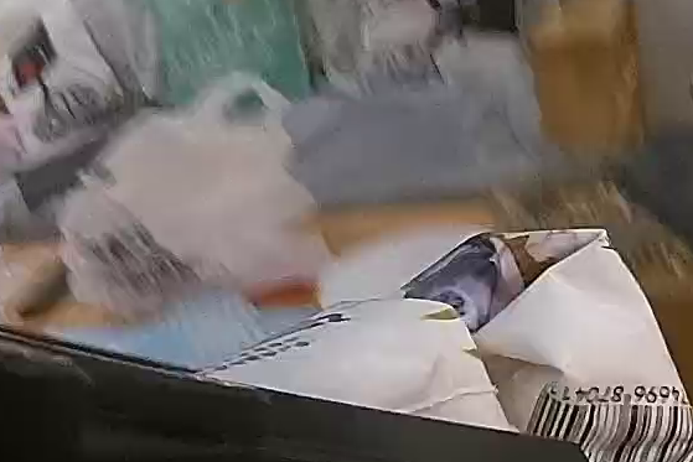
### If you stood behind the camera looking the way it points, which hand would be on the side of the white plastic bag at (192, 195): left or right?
left

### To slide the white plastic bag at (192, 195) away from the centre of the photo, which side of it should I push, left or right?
right

